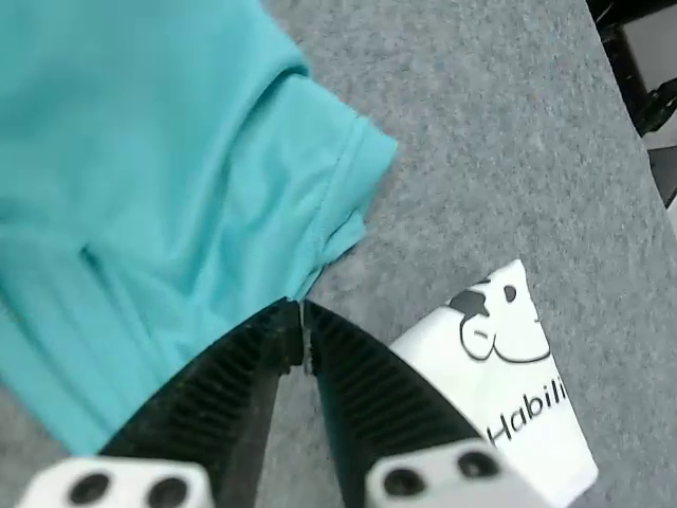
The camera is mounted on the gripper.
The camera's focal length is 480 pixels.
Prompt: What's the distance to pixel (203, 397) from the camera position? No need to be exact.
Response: 10 cm

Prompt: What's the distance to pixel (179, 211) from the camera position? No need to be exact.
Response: 22 cm

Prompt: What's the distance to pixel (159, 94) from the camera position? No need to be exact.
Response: 22 cm

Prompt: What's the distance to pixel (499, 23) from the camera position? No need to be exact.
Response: 32 cm

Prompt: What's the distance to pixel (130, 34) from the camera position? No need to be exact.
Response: 21 cm

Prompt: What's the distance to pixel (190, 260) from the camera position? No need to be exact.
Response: 22 cm

